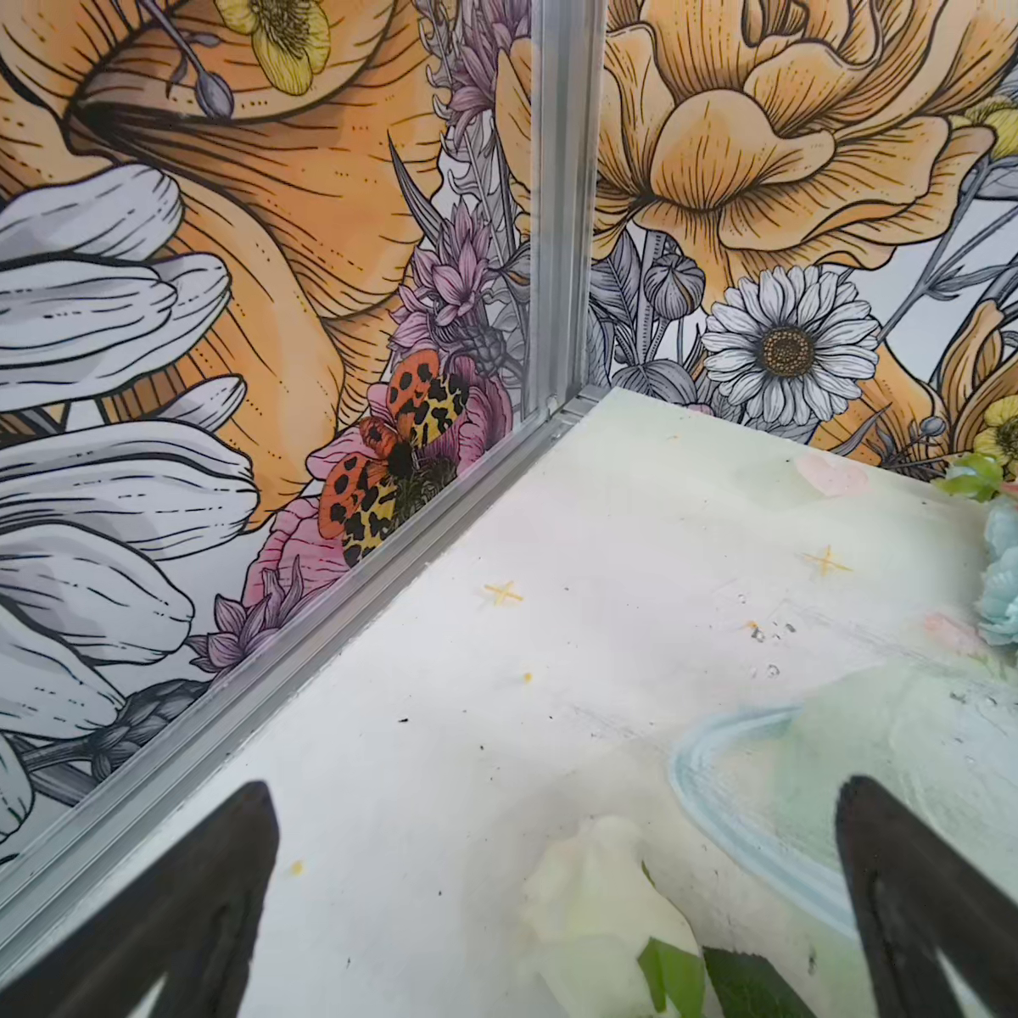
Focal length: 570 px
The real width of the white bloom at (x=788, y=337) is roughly 12cm.
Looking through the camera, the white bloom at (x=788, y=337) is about 42cm away.
